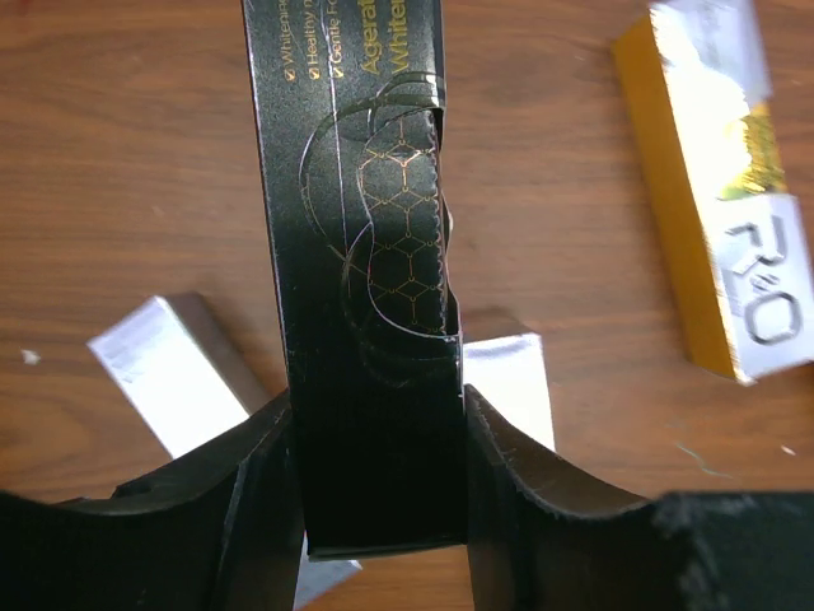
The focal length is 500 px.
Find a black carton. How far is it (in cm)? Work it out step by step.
Position in the image: (346, 70)
Opposite edges: (276, 279), (446, 269)
Apparent span = sqrt((446 - 276)**2 + (279 - 269)**2) = 170 px
True span ~ 3.7 cm
Distance = focal length * true span / apparent span = 500 * 3.7 / 170 = 10.9 cm
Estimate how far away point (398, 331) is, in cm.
11.1
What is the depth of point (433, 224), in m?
0.11
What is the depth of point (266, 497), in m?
0.09
